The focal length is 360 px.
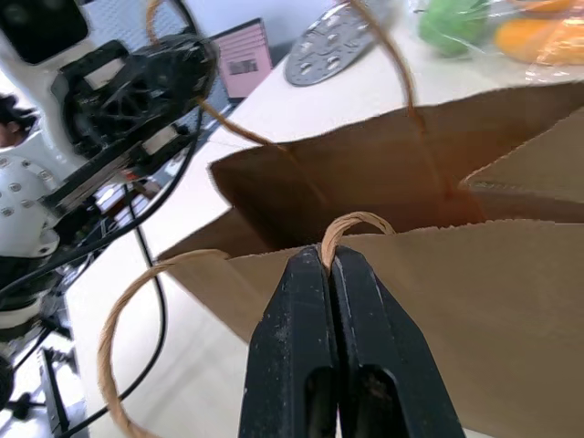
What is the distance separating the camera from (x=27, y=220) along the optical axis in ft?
0.765

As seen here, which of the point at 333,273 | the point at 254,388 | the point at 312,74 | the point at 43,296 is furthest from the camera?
the point at 312,74

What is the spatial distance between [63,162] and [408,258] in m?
0.203

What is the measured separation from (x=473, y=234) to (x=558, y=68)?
35.3 cm

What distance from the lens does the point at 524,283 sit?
0.108 meters

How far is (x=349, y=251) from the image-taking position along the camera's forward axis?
89mm

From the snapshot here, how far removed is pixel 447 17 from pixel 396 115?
0.335m

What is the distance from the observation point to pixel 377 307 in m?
0.069

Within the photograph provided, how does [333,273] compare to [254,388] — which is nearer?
[254,388]

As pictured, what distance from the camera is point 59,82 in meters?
0.170

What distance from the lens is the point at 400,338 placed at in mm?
63

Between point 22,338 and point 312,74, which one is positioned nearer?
point 22,338

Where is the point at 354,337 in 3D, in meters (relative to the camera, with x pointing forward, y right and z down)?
(0.062, 0.012, 0.021)

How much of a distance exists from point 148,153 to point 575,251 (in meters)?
0.180

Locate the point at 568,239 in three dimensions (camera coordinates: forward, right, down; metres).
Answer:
(0.092, 0.073, 0.005)

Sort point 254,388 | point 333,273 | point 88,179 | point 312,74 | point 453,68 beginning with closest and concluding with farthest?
1. point 254,388
2. point 333,273
3. point 88,179
4. point 453,68
5. point 312,74

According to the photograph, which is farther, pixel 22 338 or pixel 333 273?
pixel 22 338

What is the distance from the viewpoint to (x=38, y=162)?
21.7 centimetres

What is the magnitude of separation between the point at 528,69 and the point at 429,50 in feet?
0.497

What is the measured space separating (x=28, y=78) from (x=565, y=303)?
0.235 meters

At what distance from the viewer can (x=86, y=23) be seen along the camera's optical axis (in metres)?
0.169

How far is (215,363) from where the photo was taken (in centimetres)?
33.2

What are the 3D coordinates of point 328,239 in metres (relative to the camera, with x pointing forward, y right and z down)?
(0.094, 0.011, 0.005)
